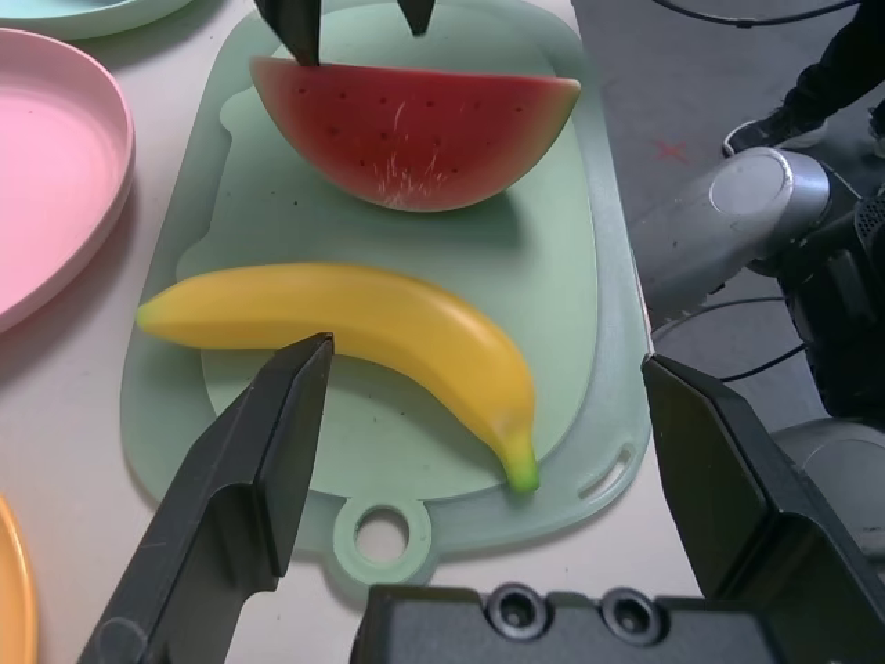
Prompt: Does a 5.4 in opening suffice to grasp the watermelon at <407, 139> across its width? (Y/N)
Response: Y

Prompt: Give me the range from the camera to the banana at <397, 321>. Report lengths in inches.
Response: 8.4 in

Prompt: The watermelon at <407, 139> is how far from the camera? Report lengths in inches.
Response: 9.5 in

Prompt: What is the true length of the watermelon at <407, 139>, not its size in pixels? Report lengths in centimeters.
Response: 12.2 cm

